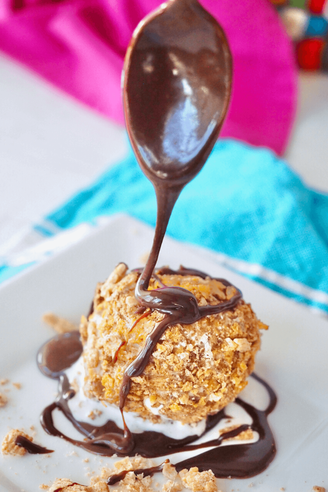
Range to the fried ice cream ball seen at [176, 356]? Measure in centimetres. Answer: approximately 31.4 cm
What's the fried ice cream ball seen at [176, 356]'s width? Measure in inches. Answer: approximately 2.7 in
